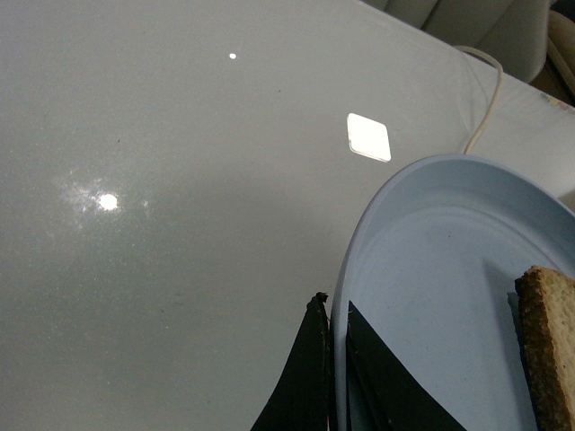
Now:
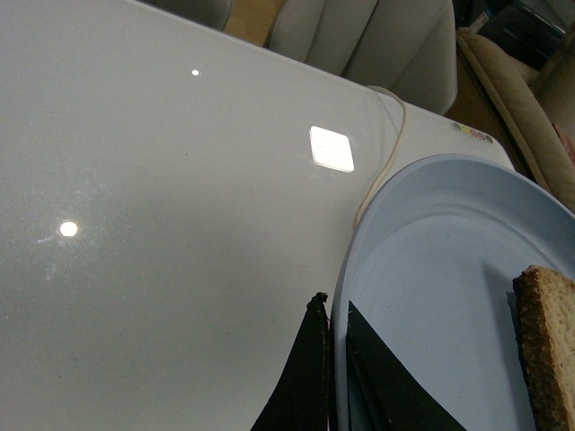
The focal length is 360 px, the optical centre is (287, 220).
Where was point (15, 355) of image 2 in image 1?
[116, 281]
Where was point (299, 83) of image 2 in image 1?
[386, 35]
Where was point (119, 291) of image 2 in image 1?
[219, 226]
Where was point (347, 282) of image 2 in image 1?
on the gripper
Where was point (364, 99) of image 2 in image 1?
[451, 58]
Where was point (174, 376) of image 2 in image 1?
[281, 325]
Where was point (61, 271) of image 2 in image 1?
[159, 197]
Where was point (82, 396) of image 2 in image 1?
[186, 335]
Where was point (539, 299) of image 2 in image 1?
moved
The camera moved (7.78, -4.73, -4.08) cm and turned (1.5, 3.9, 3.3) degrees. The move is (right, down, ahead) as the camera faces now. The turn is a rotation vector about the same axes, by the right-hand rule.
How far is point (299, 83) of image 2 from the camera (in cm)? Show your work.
Same point in image 1: (386, 35)
Lens distortion: small
Without the rotation = (386, 35) rotated by (-1.5, -3.9, -3.3) degrees = (349, 45)
Parallax in x = 349 - 299 = 50 px
Pixels from centre = 349 - 287 = 62 px
Depth = (focal length * move right - pixels from centre * move ahead) / parallax = (360 * 7.78 - 62 * (-4.08)) / 50 = (2800.8 - (-252.96)) / 50 = 3053.76 / 50 = 61.1 cm
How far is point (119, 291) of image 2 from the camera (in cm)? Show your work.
Same point in image 1: (219, 226)
Lens distortion: small
Without the rotation = (219, 226) rotated by (-1.5, -3.9, -3.3) degrees = (194, 240)
Parallax in x = 194 - 119 = 75 px
Pixels from centre = 194 - 287 = -93 px
Depth = (focal length * move right - pixels from centre * move ahead) / parallax = (360 * 7.78 - (-93) * (-4.08)) / 75 = (2800.8 - 379.44) / 75 = 2421.36 / 75 = 32.3 cm
